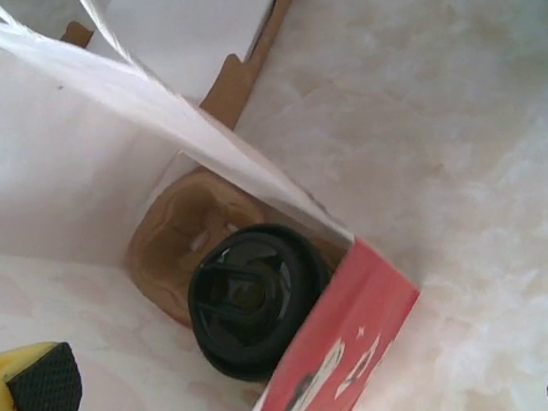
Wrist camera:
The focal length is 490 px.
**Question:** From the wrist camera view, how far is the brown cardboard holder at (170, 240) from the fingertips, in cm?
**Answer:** approx. 32.1 cm

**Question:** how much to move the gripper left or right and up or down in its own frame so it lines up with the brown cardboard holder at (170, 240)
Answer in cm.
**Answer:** 11.4 cm left; 14.1 cm down

